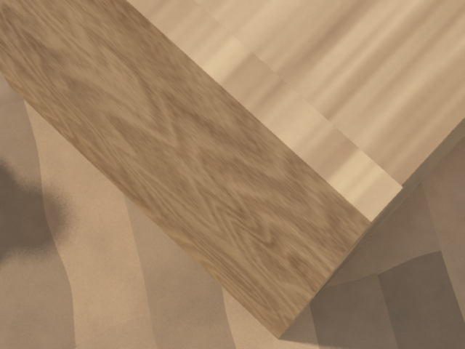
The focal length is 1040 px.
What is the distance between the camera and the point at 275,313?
41.5 centimetres.
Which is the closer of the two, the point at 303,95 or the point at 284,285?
The point at 303,95.
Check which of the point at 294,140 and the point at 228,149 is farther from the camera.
The point at 228,149.
